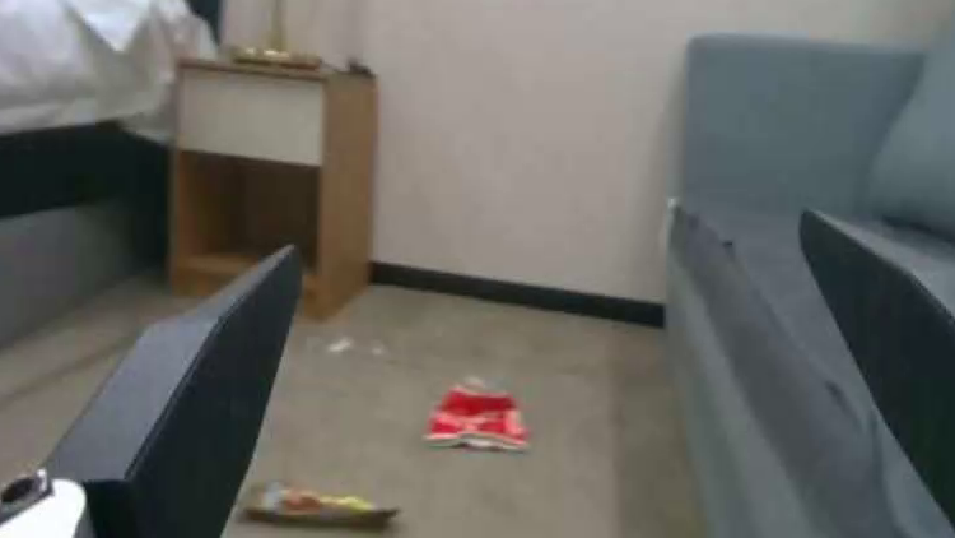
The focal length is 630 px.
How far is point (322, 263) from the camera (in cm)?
146.5
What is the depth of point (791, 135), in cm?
141.3
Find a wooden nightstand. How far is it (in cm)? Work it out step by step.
Position in the image: (275, 143)
Endpoints: (171, 181), (372, 198)
Size in the image = sqrt((372 - 171)**2 + (198 - 181)**2) = 202 px
True size ~ 48.5 cm
Depth = focal length * true size / size in the image = 630 * 48.5 / 202 = 151.3 cm
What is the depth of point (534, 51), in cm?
167.8
